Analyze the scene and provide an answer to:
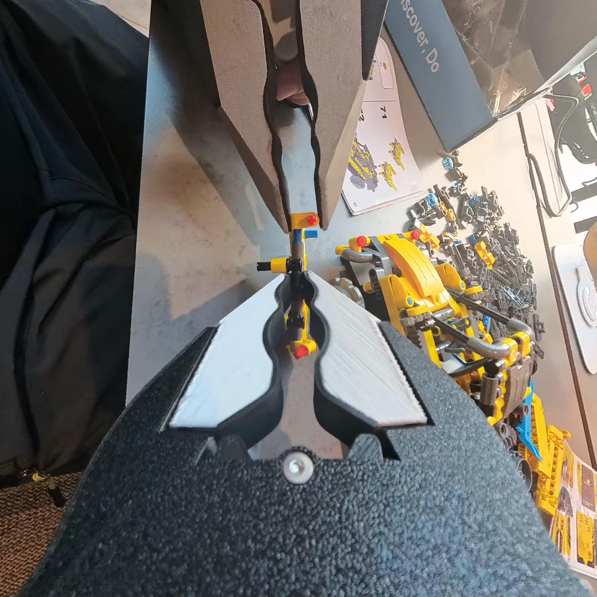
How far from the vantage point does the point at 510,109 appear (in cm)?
30.6

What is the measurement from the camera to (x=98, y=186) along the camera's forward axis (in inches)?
9.60

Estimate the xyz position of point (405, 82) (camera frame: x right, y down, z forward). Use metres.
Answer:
(0.128, -0.257, 0.312)

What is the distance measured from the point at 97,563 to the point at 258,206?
0.595ft

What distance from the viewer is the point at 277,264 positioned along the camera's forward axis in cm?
13.7

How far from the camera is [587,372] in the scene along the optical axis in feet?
1.413

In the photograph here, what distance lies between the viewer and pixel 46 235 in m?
0.195

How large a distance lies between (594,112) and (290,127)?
7.503ft

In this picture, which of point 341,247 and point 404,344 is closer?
point 404,344

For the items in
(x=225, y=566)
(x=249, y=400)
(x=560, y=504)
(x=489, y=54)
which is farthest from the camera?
(x=560, y=504)

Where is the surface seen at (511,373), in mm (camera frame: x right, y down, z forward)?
(117, 41, 141)

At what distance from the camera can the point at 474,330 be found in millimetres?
192

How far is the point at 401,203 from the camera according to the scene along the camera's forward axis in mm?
268

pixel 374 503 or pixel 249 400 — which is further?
pixel 249 400

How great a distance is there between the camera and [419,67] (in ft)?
1.002

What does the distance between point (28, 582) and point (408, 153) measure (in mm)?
360

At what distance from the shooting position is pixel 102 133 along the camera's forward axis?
0.247 metres

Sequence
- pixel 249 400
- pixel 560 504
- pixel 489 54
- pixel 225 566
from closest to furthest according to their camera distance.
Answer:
pixel 225 566 → pixel 249 400 → pixel 489 54 → pixel 560 504

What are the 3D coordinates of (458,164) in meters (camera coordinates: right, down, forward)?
(0.202, -0.170, 0.330)

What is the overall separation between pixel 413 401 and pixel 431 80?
38.6 cm

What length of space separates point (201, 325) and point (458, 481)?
0.136 metres

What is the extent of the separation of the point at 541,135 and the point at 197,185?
0.718m

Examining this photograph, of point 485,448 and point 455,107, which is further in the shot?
point 455,107
